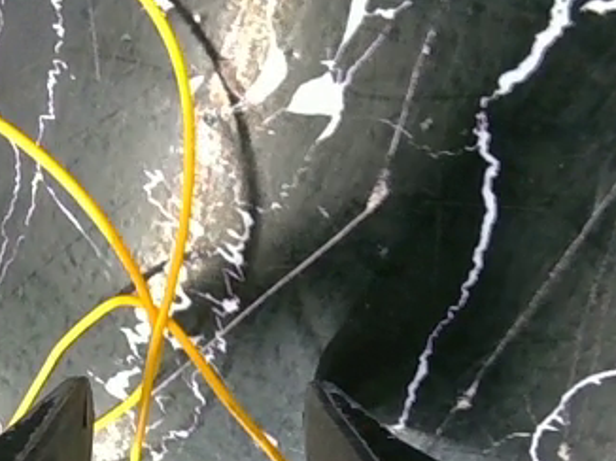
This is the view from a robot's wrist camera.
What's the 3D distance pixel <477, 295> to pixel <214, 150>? Around 5.5 centimeters
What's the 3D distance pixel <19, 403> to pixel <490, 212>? Around 12.3 centimeters
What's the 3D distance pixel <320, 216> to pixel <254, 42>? Around 3.3 centimeters
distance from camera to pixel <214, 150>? Around 14.1 centimeters
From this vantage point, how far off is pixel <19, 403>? Around 17.8 centimeters
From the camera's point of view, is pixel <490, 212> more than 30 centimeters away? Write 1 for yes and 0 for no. 0
